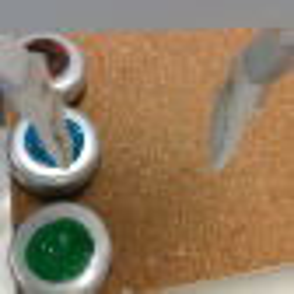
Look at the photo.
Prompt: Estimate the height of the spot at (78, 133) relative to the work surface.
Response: 0.043 meters

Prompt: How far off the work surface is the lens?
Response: 0.295 meters

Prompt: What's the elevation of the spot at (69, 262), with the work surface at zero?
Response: 0.039 meters

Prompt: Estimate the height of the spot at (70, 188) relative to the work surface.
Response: 0.023 meters

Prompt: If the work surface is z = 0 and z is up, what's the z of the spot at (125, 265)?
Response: 0.000 meters

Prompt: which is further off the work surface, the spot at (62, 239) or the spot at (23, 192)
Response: the spot at (62, 239)

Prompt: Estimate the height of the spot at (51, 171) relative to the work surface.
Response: 0.039 meters

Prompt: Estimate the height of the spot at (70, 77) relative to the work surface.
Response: 0.037 meters

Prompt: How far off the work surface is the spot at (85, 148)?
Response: 0.039 meters

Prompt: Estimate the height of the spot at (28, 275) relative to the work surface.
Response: 0.033 meters

